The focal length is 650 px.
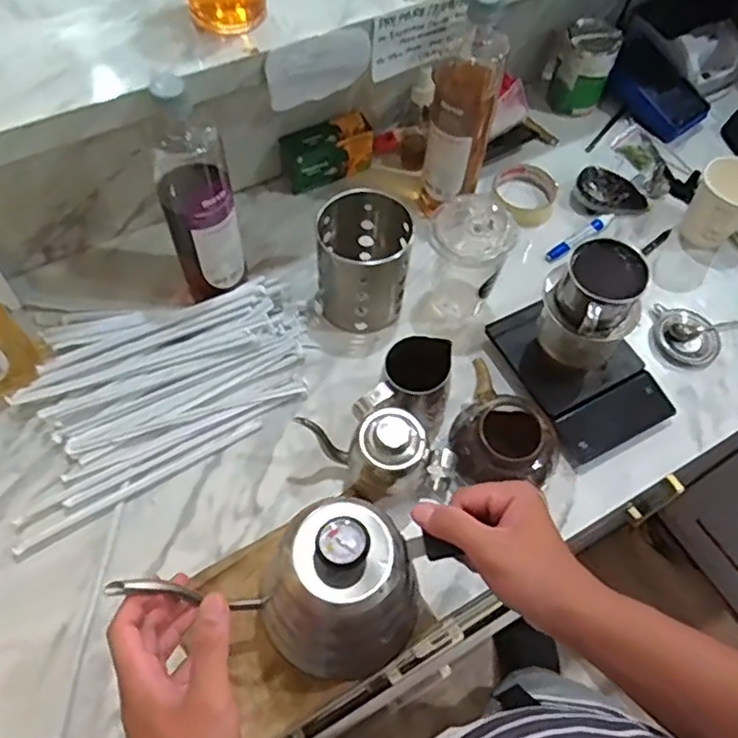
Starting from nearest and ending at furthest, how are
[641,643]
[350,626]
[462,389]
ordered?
[641,643], [350,626], [462,389]

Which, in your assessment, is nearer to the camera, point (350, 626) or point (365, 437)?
point (350, 626)

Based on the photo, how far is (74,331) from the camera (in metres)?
0.71

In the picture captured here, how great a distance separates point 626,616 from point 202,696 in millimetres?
263

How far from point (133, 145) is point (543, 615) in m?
0.63

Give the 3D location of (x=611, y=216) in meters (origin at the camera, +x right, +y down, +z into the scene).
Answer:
(0.309, -0.194, 0.829)

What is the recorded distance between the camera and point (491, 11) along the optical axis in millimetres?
616

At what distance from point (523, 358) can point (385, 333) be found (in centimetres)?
15.9

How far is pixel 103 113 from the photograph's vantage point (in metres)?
0.55

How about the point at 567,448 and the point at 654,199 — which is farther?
the point at 654,199

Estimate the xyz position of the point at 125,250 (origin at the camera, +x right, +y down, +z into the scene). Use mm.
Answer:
(-296, -143, 791)

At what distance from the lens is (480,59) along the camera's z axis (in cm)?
67.8

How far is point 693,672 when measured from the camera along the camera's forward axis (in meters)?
0.39

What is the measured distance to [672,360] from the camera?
0.73 meters

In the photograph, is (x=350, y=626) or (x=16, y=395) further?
(x=16, y=395)

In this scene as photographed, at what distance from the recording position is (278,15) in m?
0.61

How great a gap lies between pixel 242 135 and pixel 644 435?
1.894ft

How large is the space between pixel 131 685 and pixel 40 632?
0.24 m

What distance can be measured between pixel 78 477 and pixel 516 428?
0.45 m

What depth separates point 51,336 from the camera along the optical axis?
700 mm

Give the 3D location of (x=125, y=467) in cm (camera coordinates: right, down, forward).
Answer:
(-24.1, 9.7, 64.2)

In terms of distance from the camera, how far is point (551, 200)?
2.763 ft

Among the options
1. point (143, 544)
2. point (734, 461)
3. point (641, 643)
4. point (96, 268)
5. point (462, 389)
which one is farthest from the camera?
point (734, 461)
